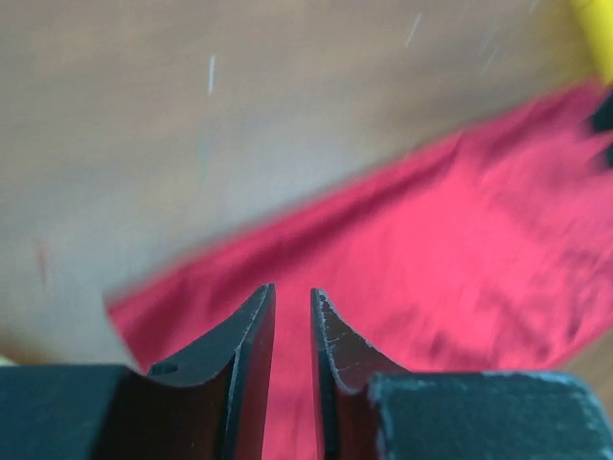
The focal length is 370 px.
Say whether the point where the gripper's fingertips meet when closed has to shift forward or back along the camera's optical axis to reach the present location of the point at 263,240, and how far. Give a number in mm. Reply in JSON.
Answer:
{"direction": "forward", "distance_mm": 138}

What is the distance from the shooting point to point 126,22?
0.909ft

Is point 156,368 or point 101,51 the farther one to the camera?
point 101,51

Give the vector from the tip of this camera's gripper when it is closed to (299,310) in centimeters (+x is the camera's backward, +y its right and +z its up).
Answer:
(-13.9, -0.2, -3.5)

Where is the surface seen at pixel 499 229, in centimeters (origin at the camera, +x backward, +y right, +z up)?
(-34.6, 17.4, 0.3)

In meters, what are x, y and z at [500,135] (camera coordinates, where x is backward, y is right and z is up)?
(-0.358, 0.182, 0.094)

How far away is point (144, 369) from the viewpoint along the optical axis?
0.254 meters

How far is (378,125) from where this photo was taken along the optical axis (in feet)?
1.064

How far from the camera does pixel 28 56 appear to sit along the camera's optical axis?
25.7 cm

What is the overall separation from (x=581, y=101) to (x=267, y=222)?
0.362m

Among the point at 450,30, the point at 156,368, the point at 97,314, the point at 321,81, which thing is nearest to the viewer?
the point at 156,368

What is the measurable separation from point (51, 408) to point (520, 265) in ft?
1.259

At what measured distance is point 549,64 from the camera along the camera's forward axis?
1.267ft

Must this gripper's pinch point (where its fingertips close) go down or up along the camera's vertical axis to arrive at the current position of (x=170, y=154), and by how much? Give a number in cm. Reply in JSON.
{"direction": "up", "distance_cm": 8.2}

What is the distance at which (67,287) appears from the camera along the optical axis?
24.8 centimetres

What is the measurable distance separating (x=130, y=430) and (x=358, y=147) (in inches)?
11.89

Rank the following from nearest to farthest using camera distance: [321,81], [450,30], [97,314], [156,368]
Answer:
[156,368] → [97,314] → [321,81] → [450,30]

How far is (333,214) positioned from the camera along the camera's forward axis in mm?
303

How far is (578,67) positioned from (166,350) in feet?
1.599

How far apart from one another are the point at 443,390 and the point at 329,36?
0.343m

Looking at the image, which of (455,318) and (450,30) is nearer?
(455,318)

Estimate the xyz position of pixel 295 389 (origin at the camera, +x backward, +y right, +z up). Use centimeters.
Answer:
(-28.0, -1.3, -11.8)

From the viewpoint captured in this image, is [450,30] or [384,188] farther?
[450,30]

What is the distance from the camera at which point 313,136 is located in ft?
1.007

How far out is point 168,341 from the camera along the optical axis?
0.855ft

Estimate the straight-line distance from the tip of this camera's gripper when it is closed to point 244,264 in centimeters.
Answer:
13.9

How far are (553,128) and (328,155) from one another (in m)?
0.247
